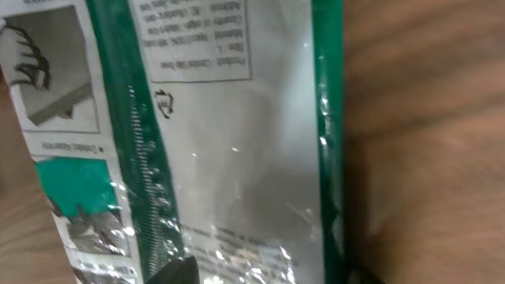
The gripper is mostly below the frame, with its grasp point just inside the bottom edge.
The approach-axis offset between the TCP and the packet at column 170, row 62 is 1.6 cm.
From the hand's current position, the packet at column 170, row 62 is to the left.
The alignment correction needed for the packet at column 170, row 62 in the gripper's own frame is 2.4 cm left and 5.7 cm up.
